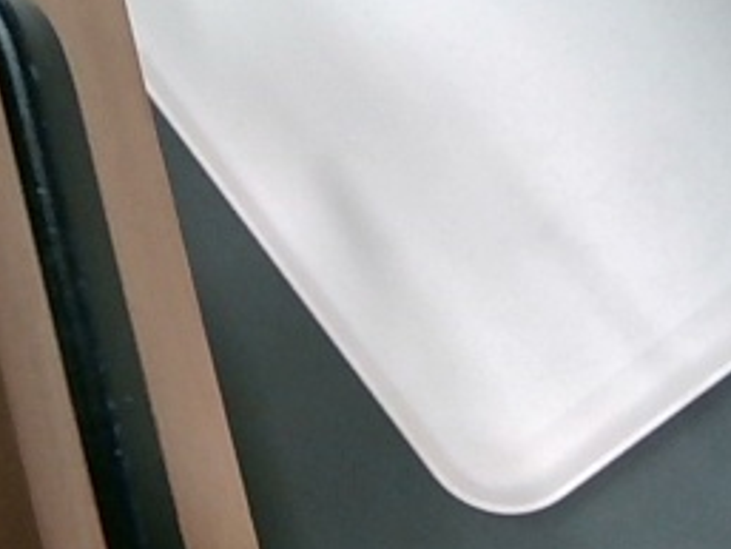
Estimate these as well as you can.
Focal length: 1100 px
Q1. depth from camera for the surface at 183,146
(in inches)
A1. 17.6 inches

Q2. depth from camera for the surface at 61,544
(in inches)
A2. 7.6 inches

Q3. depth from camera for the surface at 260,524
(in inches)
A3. 17.5 inches

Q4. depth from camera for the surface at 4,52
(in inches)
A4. 6.8 inches

